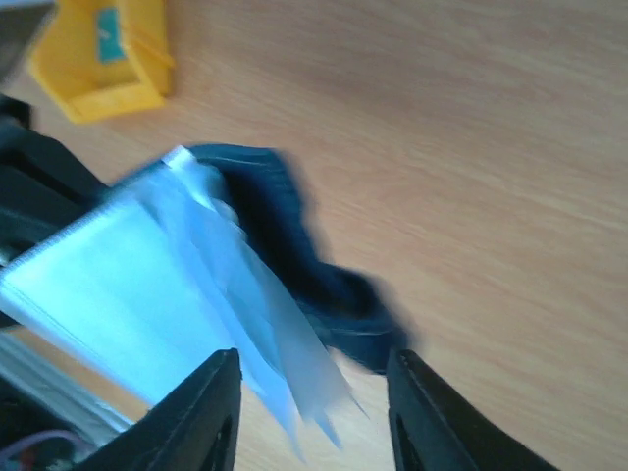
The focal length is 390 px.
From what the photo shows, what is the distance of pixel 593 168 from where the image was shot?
1.057 feet

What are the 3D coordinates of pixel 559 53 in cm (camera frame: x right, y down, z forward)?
(21.7, -15.6, 33.2)

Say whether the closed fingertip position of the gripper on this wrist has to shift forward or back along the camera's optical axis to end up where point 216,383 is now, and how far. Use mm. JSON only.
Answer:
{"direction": "back", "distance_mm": 20}

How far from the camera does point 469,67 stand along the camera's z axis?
0.351 m

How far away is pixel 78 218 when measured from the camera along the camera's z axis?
0.136 meters

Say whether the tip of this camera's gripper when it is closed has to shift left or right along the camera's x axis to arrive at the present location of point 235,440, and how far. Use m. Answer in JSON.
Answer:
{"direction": "left", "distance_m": 0.018}

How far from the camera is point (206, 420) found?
0.225 ft

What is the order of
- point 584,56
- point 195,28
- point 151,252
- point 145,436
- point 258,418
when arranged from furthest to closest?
1. point 195,28
2. point 258,418
3. point 584,56
4. point 151,252
5. point 145,436

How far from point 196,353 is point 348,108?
0.962 feet

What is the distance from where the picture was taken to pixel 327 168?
1.255ft

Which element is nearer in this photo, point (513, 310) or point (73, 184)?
point (73, 184)

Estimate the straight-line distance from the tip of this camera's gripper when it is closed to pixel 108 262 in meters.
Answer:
0.089

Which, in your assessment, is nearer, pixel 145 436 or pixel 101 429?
pixel 145 436

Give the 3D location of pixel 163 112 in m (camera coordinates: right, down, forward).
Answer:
(-0.167, -0.136, 0.435)

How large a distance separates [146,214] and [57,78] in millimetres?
379

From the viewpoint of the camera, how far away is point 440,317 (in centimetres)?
34.9

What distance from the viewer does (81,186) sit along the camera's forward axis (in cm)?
14.9

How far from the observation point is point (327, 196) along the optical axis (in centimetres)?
38.1

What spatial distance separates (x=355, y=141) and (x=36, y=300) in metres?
0.300

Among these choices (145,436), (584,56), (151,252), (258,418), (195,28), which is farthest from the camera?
(195,28)

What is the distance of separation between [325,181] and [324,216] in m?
0.035

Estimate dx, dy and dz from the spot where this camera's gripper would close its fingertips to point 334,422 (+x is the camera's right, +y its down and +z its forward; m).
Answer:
(0.021, 0.149, 0.274)

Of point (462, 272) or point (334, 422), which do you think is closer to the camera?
point (462, 272)

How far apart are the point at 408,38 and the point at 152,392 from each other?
1.192ft

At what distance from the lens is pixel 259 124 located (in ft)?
1.323

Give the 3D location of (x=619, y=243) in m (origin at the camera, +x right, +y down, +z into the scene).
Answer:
(0.254, 0.009, 0.315)

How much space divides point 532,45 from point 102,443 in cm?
60.5
